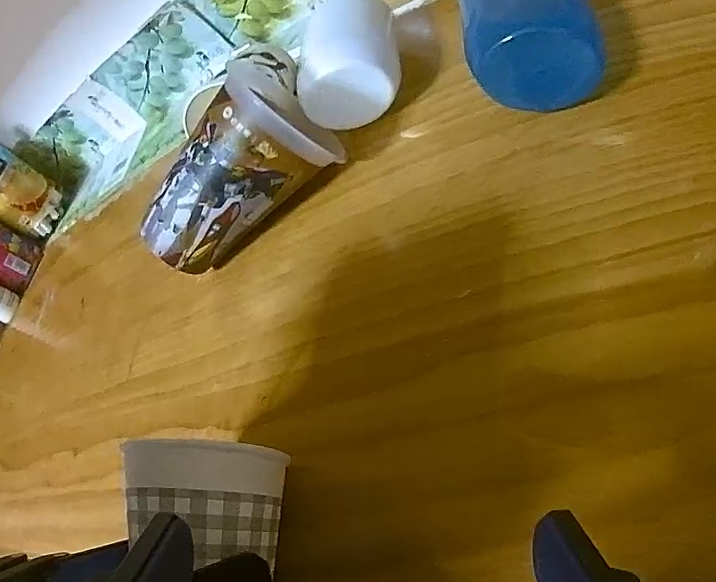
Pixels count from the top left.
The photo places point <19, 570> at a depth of 150 mm.
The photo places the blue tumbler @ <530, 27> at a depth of 204 mm.
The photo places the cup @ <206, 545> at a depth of 165 mm.
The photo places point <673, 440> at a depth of 144 mm.
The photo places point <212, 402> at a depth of 273 mm.
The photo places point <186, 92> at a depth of 553 mm.
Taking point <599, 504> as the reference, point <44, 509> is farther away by 189 mm.
